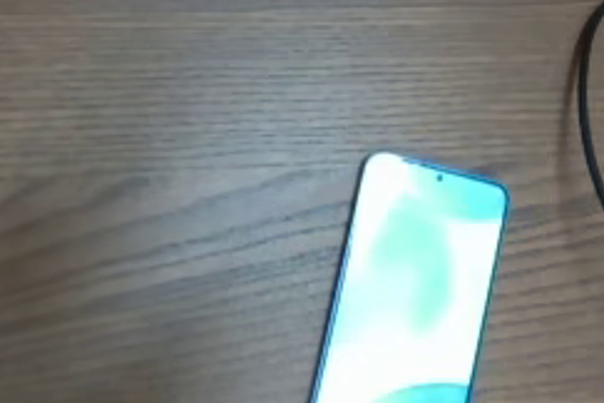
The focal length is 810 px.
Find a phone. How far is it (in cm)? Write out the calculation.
Pixel: (413, 294)
Edges: (331, 311), (477, 341)
Apparent size = √((477 - 331)² + (341 - 311)²) = 149 px
True size ≈ 7.4 cm
Distance = focal length × true size / apparent size = 810 × 7.4 / 149 = 40.2 cm
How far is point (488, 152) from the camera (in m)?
0.414
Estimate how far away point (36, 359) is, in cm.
38.2
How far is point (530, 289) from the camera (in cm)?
40.9
